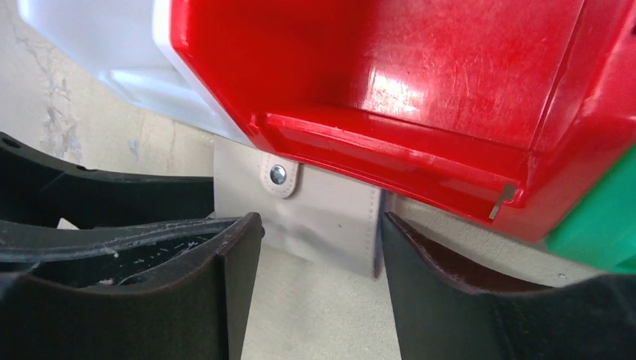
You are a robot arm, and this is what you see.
How much further from the camera does point (352, 299) appear to be than point (239, 126)? No need to be exact. -> about 2 inches
Tell me which of point (205, 34) and point (441, 85) sits nearer to the lens. -> point (205, 34)
As seen in the photo, which lies farther from the camera: point (35, 326) or point (426, 316)? -> point (426, 316)
Looking at this photo, what's the depth of point (244, 151)? No need to be exact. -> about 7 inches
